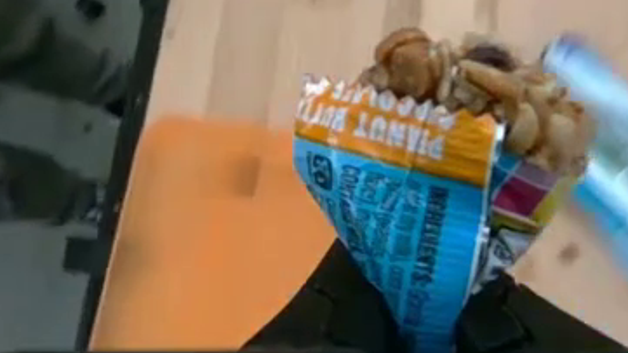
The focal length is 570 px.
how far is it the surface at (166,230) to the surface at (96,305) 6.2 cm
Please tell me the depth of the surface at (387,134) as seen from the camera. 7.7 cm
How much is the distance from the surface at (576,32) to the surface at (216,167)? 24.1 cm
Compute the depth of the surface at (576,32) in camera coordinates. 32.5 cm
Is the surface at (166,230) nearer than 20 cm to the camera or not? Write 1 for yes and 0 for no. 0
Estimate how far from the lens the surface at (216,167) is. 37.8 cm
